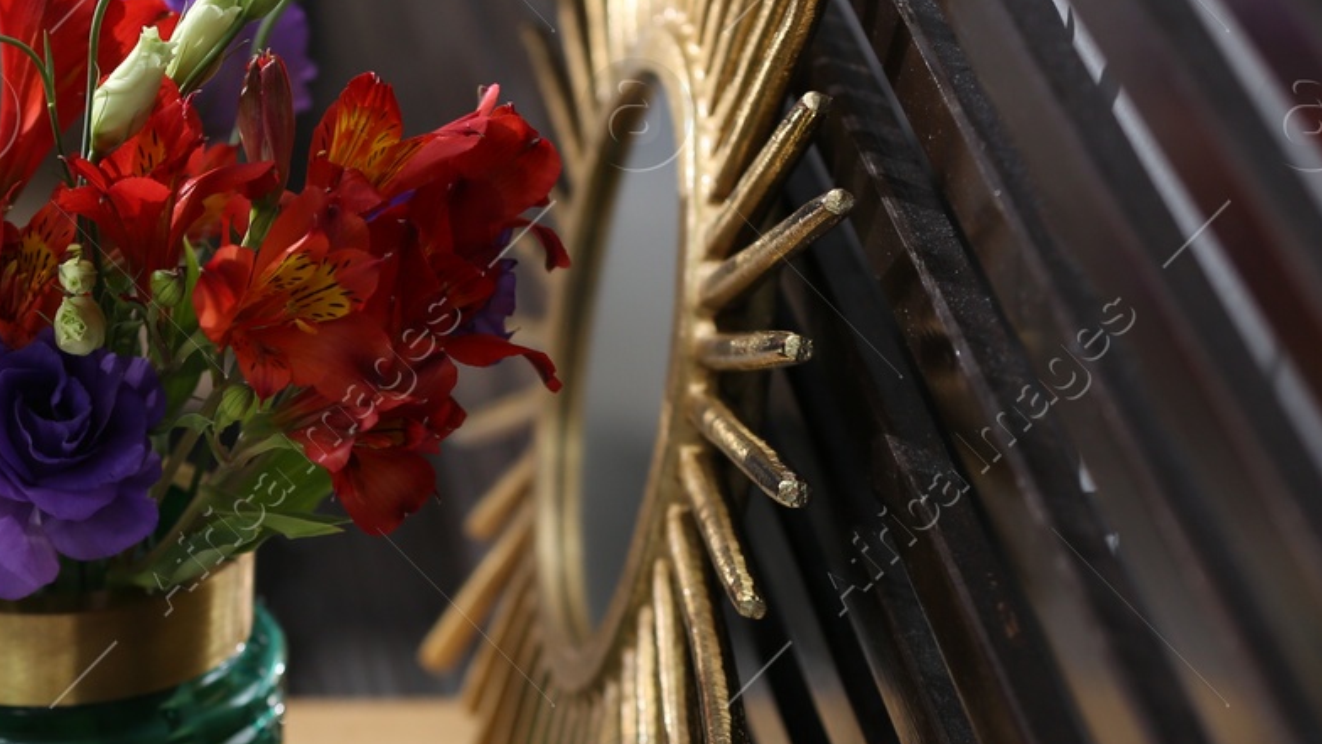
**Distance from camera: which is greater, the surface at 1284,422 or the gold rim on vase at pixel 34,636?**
The gold rim on vase at pixel 34,636

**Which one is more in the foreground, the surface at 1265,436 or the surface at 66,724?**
The surface at 1265,436

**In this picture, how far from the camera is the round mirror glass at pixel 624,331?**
1125 mm

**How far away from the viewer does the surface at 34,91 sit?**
1047 mm

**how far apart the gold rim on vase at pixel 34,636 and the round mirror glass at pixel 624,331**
203 mm

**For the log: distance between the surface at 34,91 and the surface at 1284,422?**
389 mm

